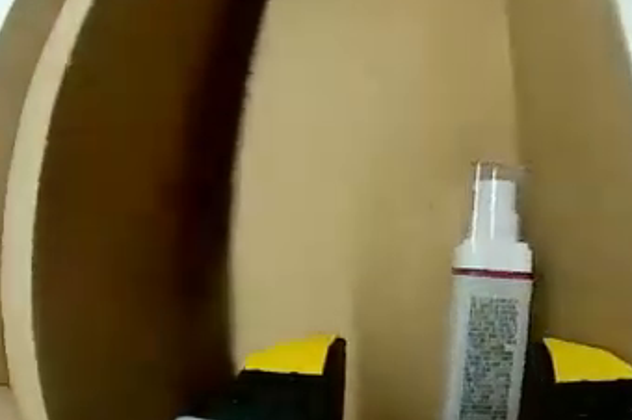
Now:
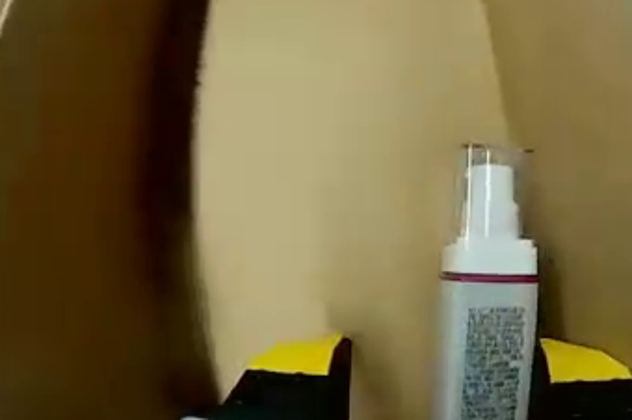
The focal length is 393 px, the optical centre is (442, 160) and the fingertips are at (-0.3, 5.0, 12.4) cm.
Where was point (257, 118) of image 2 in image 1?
[303, 116]
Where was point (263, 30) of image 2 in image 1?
[314, 39]
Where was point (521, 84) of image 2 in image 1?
[532, 110]
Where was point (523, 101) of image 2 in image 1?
[532, 124]
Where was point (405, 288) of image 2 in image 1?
[421, 278]
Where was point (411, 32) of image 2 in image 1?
[444, 55]
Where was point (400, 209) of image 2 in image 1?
[421, 209]
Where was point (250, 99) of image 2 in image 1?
[298, 98]
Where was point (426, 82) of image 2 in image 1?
[452, 100]
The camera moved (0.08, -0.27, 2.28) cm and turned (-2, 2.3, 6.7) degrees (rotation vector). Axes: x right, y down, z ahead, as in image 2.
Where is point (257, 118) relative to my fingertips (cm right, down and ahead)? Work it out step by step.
In image 1: (303, 116)
Lens distortion: too large to triangulate
Depth by eye ≈ 13.7 cm
Right of the camera ≈ -7.0 cm
Down from the camera ≈ -1.6 cm
From the fingertips = (right, down, depth) - fingertips = (-7.0, -1.6, 13.7) - (-0.3, 5.0, 12.4) = (-6.7, -6.6, 1.3) cm
Between the fingers? no
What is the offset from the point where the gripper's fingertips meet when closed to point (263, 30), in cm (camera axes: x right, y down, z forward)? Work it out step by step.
In image 1: (314, 39)
Lens distortion: too large to triangulate
Depth by eye ≈ 14.6 cm
Right of the camera ≈ -7.5 cm
Down from the camera ≈ -5.5 cm
From the fingertips = (right, down, depth) - fingertips = (-7.5, -5.5, 14.6) - (-0.3, 5.0, 12.4) = (-7.2, -10.5, 2.2) cm
Between the fingers? no
